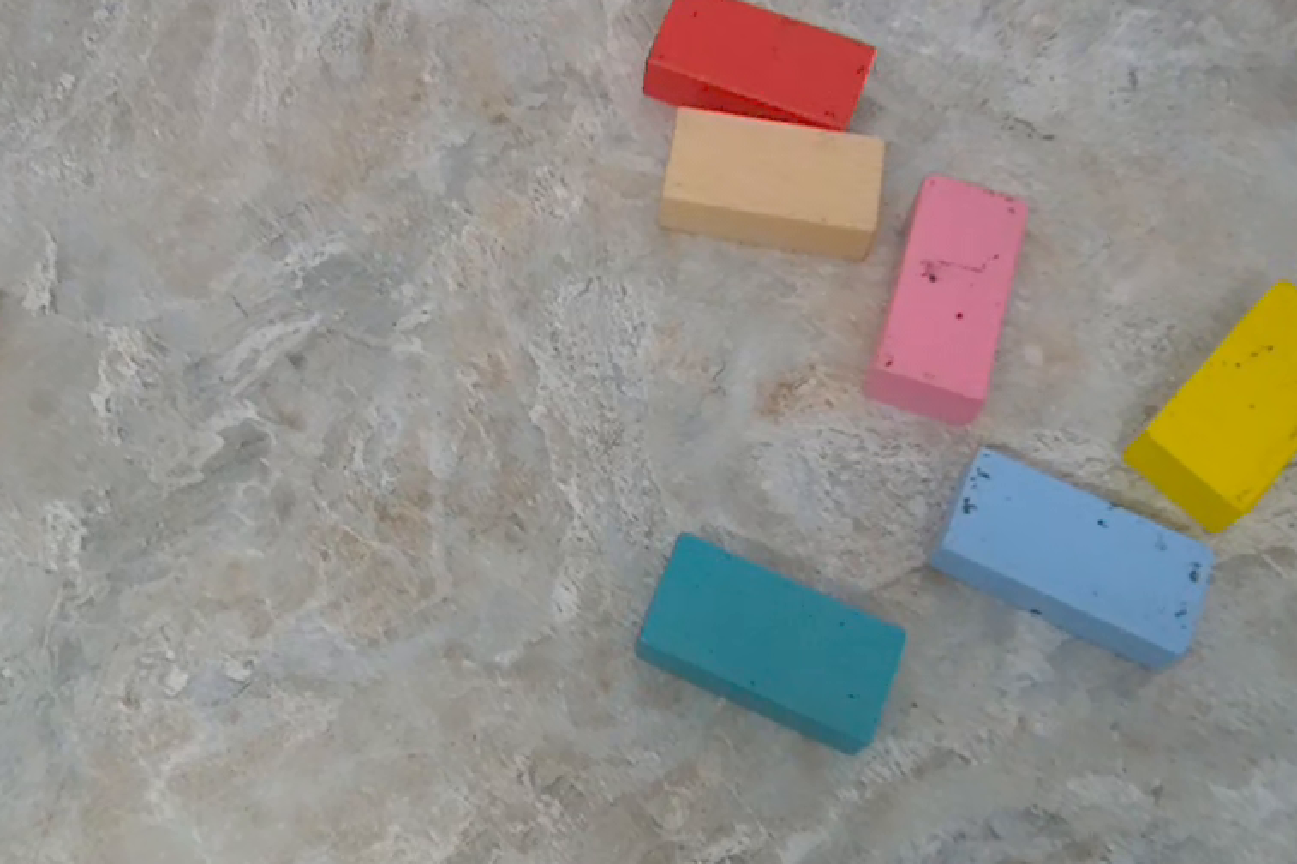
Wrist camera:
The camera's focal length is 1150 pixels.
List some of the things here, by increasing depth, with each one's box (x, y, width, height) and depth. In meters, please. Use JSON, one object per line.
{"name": "blue wooden block", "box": [637, 535, 269, 218], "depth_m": 0.282}
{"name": "blue wooden block", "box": [932, 449, 283, 218], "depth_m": 0.286}
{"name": "pink wooden block", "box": [864, 177, 164, 248], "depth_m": 0.307}
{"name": "beige wooden block", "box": [660, 108, 224, 151], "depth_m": 0.325}

